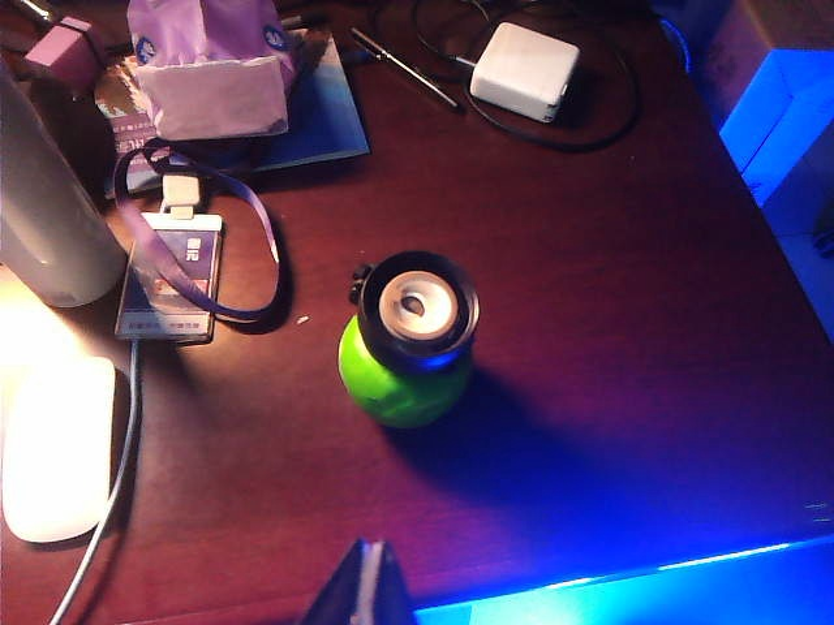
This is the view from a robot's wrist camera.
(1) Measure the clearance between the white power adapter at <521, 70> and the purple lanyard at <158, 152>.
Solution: 211 mm
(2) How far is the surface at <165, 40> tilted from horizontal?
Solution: 21°
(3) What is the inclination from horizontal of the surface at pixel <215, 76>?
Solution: 86°
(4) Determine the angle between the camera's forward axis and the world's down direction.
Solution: 30°
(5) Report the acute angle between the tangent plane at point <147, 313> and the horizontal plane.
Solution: 4°
